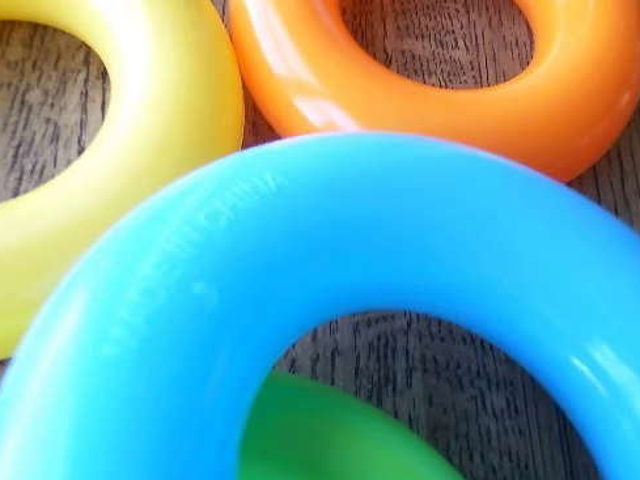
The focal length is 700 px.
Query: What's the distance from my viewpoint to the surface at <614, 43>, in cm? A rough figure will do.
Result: 13 cm
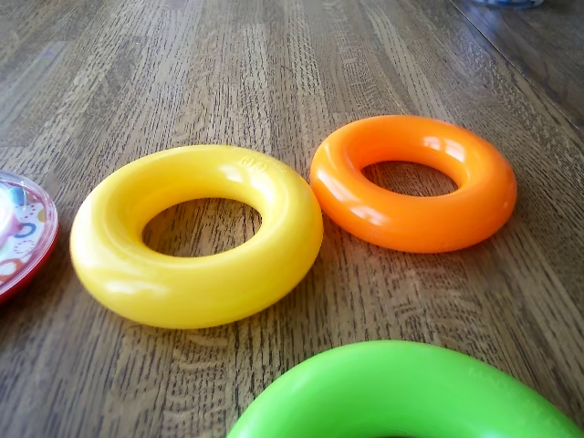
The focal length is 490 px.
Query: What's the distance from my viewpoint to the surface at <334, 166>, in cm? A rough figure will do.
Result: 20 cm
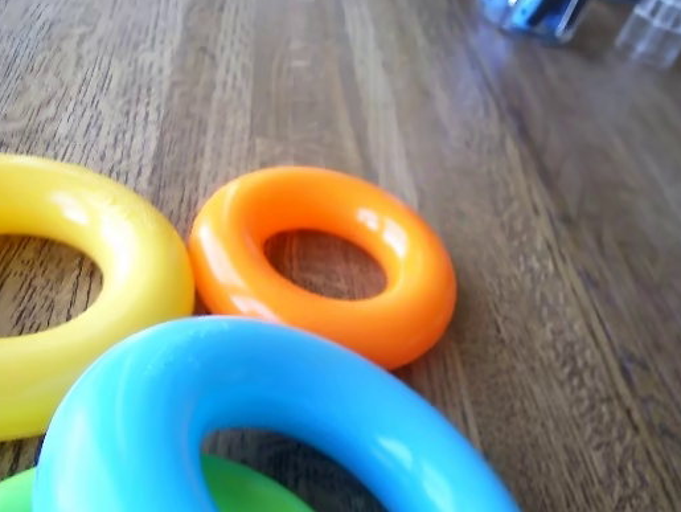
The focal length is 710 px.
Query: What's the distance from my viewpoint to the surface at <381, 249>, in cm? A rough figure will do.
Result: 24 cm
